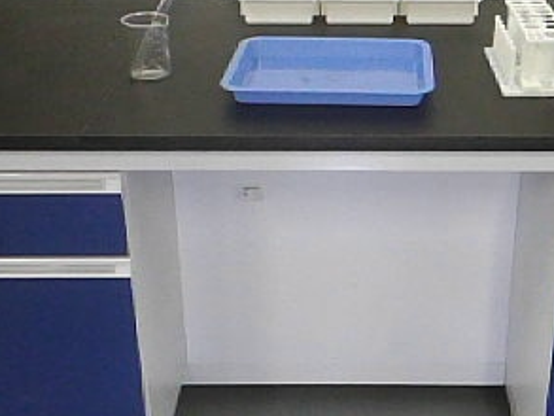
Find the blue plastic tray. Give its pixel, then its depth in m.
(343, 65), 1.600 m
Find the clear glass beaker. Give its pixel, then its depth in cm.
(148, 29), 149.0 cm
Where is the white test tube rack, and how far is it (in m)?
(526, 55), 1.461 m
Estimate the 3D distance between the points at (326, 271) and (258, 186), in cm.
22.8
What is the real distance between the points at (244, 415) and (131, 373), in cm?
47.3
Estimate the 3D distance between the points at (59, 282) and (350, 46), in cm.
61.8
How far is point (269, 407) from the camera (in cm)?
197.3
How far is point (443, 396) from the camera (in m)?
1.97
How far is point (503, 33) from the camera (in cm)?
156.4
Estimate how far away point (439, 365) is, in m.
1.93
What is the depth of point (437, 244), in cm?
180.8
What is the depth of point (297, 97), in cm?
143.1
